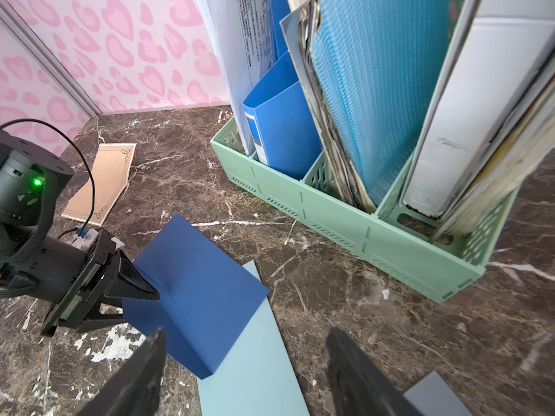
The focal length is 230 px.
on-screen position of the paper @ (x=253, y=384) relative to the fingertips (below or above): Below.
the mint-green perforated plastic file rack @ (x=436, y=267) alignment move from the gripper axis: Right 167 mm / down 47 mm.
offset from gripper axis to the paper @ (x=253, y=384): Right 8 mm / down 188 mm.
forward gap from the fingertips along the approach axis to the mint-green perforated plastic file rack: 100 mm.
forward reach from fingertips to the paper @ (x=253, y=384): 86 mm.
